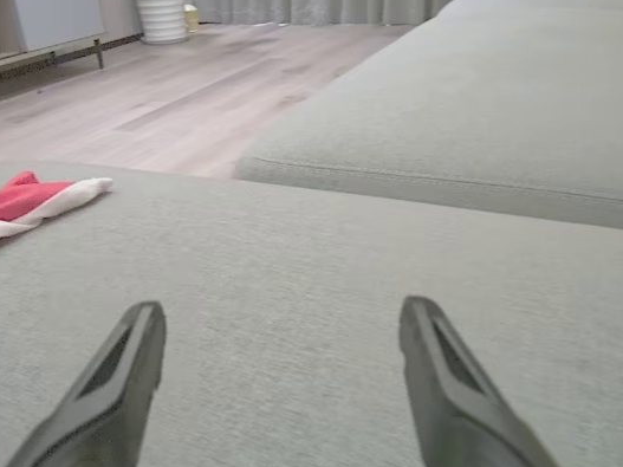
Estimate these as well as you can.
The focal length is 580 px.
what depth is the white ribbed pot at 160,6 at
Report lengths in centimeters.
344.0 cm or so.
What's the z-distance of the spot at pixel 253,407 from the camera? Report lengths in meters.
0.236 m from the camera.
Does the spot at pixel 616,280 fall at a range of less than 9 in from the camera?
nope
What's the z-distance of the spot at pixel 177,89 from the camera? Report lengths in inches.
The camera is 95.3 in from the spot at pixel 177,89.
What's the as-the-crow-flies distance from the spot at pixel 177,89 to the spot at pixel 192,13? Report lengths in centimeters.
About 153.9 cm apart.
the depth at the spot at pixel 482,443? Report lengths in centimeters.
7.5 cm from the camera.
